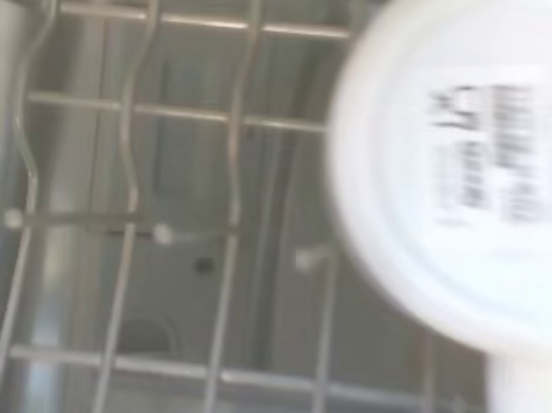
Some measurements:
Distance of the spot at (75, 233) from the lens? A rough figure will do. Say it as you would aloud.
Forty-two centimetres.
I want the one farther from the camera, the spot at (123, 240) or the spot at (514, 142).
The spot at (123, 240).
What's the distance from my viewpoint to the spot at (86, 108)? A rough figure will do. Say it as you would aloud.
Forty-two centimetres.
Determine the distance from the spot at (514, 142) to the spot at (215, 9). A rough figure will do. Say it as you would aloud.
Twenty-five centimetres.
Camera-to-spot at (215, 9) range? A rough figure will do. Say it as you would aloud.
Forty-four centimetres.
